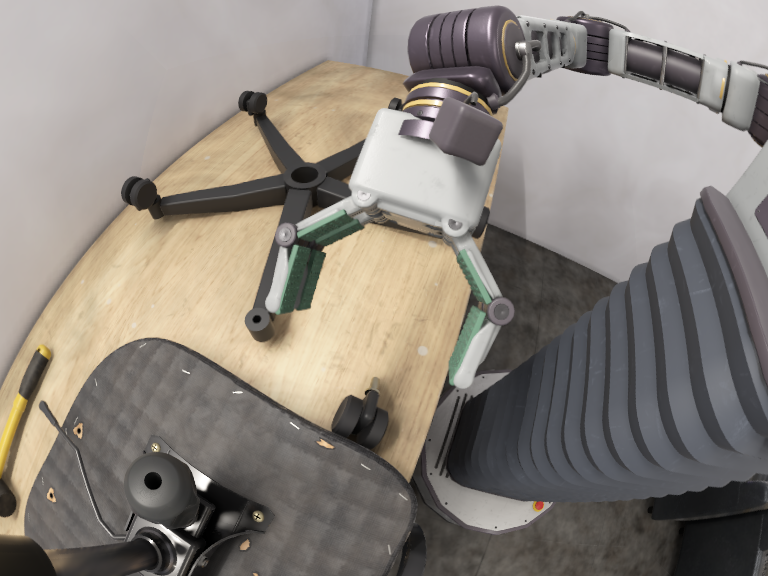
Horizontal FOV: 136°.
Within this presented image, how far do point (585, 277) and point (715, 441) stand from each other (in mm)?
1850

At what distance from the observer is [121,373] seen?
296 mm

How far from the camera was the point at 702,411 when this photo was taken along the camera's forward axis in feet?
0.585

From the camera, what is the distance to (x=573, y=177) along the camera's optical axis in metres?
1.396

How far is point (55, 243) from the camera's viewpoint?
0.366 metres

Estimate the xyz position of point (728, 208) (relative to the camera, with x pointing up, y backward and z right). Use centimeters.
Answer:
(9.7, -22.3, 42.2)

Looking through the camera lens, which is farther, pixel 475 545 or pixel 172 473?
pixel 475 545

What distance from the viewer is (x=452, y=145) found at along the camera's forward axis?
0.416ft

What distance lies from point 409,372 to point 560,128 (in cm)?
143.3

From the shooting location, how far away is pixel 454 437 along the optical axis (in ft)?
3.048

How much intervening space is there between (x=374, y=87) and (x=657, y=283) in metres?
0.929

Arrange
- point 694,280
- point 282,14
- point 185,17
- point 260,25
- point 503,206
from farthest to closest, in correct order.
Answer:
point 503,206 → point 282,14 → point 260,25 → point 185,17 → point 694,280

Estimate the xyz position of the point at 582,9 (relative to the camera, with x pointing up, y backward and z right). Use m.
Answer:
(1.106, -0.760, 0.788)

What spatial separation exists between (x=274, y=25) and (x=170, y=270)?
74.6cm

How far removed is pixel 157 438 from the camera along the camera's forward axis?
0.265m

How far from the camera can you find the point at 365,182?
7.20 inches

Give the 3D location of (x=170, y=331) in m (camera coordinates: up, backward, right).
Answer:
(-0.063, -0.396, -0.311)

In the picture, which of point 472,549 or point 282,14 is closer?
point 282,14

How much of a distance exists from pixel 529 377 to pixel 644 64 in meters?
0.630

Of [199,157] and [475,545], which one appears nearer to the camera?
[199,157]

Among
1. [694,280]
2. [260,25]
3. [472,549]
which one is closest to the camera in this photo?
[694,280]

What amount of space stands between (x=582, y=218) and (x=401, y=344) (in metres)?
1.635

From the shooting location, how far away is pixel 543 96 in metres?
1.151
